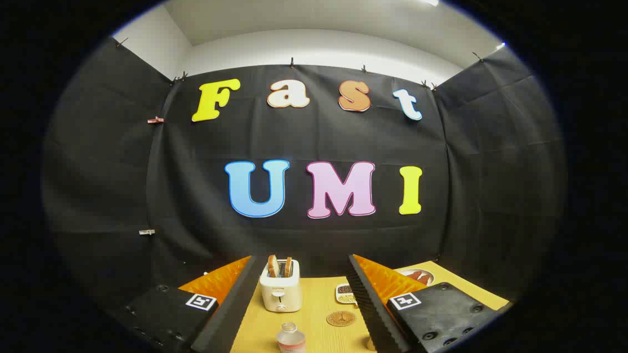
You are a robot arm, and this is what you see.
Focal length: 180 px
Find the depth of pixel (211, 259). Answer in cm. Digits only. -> 71.4
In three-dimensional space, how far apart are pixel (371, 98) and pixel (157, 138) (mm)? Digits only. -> 1305
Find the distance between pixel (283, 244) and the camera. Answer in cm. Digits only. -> 77.2
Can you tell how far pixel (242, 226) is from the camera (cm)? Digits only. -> 76.0
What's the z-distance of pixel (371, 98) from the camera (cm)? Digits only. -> 98.3
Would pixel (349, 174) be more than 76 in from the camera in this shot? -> No
